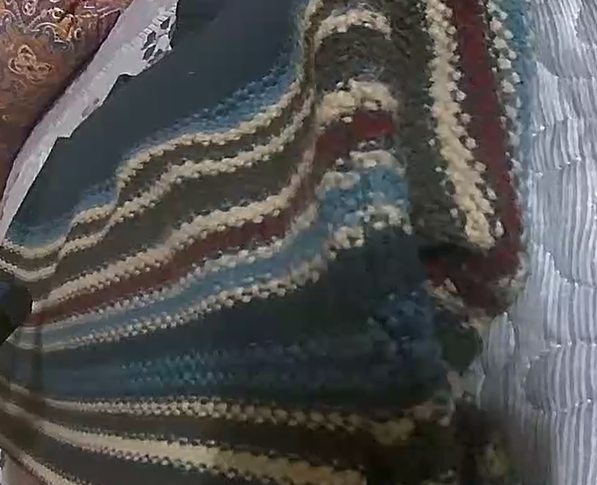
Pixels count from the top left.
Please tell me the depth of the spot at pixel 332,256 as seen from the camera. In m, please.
0.118 meters
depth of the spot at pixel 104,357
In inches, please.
9.0 inches
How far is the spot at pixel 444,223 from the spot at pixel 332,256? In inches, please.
1.0 inches
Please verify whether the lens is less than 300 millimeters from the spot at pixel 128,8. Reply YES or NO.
NO
